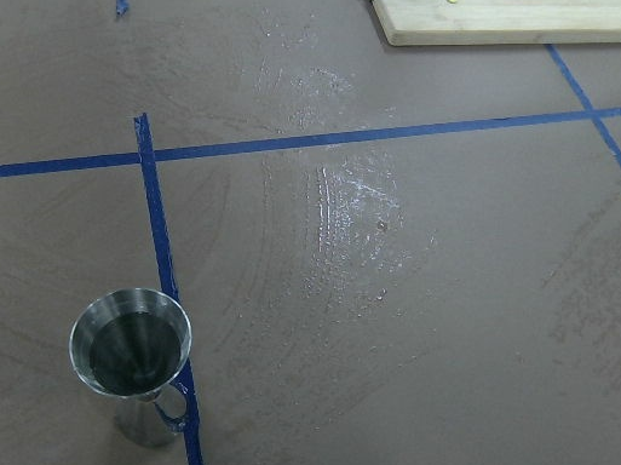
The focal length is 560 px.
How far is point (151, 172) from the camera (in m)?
0.406
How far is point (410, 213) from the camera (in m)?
0.428
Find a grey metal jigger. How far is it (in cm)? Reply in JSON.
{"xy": [131, 338], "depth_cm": 25.3}
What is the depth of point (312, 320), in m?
0.372
